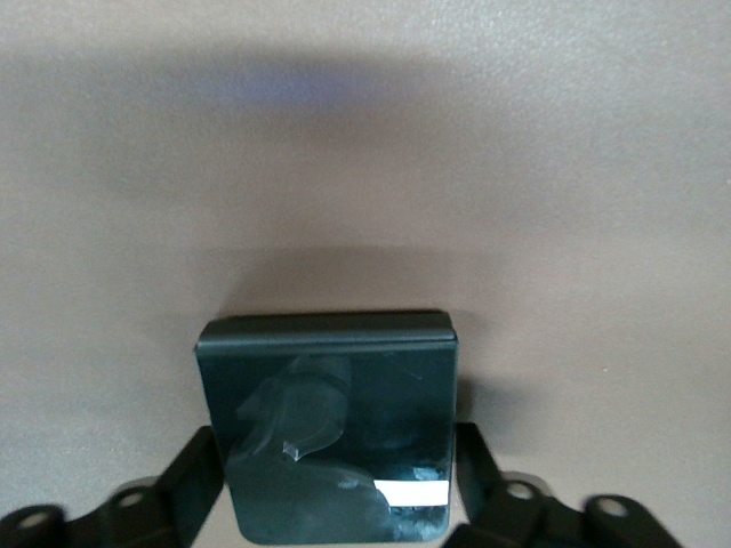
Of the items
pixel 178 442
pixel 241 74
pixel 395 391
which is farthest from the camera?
pixel 178 442

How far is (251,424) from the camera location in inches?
5.02

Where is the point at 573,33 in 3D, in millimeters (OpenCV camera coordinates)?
(45, -53, 96)

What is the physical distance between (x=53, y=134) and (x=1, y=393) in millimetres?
88

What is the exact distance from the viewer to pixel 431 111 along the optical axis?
4.06 inches

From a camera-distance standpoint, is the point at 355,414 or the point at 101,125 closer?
the point at 101,125

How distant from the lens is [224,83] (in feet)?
0.33

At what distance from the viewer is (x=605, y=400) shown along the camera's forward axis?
0.451 ft

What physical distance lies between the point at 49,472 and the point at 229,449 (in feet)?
0.24

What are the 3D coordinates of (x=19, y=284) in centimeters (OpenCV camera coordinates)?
(-9.8, 0.3, 12.3)

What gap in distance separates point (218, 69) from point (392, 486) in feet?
0.41

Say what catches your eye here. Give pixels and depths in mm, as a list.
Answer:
- phone (331,422): 127 mm

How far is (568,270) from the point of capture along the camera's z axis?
11.9 centimetres

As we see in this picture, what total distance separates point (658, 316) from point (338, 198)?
0.317ft

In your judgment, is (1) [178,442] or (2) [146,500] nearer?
(2) [146,500]

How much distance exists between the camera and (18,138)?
10.6cm

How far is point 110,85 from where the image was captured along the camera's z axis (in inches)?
3.99

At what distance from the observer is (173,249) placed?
11.8 cm
